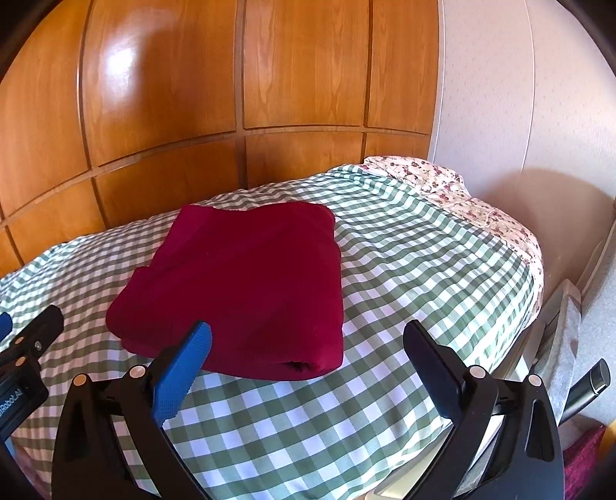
the floral sheet located at (481, 215) farther than the green-checked bedspread located at (423, 269) by	7.9 inches
the wooden panelling located at (192, 96) farther than pixel (420, 270) by	3.1 inches
pixel (339, 57) farther than the dark red garment located at (246, 284) by	11.1 inches
pixel (353, 237) farther than pixel (249, 422) by	9.0 inches
pixel (105, 225) farther than pixel (299, 428) by	11.3 inches
